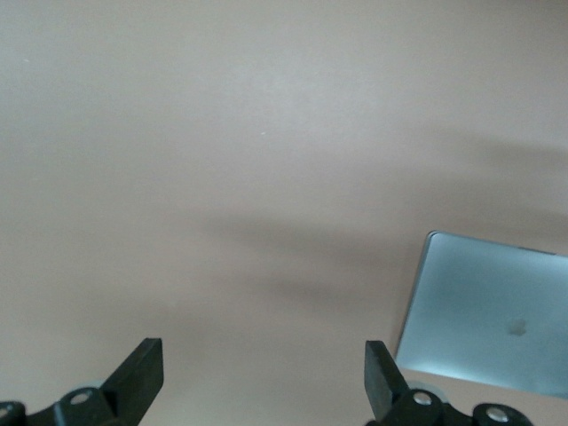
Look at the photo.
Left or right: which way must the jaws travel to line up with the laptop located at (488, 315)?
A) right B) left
A)
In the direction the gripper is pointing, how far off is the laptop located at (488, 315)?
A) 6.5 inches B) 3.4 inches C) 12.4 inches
C)
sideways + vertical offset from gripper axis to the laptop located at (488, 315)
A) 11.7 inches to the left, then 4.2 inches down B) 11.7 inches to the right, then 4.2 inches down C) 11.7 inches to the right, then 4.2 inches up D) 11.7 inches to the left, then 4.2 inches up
B)
